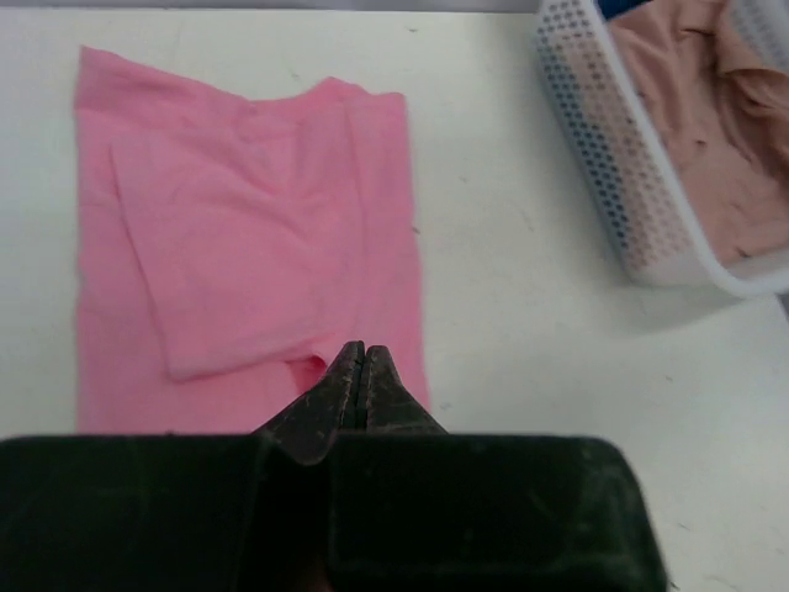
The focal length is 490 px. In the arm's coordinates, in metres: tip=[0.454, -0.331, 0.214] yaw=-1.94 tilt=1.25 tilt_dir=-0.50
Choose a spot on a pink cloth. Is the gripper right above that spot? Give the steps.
Pink cloth: at (248, 246)
Going straight down, the gripper lands at: (279, 416)
Offset right in the picture ≈ -0.031 m
Offset up in the picture ≈ 0.117 m
Picture right, in the arm's axes = (cos(yaw), sin(yaw)) = (cos(-1.94), sin(-1.94)) = (-0.361, -0.933)
Picture up, in the arm's axes = (-sin(yaw), cos(yaw)) = (0.933, -0.361)
Move = offset right × picture right + offset up × picture up = -0.031 × (-0.361, -0.933) + 0.117 × (0.933, -0.361) = (0.120, -0.013) m
Goal = tip + move = (0.454, -0.331) + (0.120, -0.013) = (0.574, -0.344) m
Length of the move = √(0.120² + (-0.013)²) = 0.121 m
Lined up (within 0.02 m)? 0.121 ≥ 0.02, so no
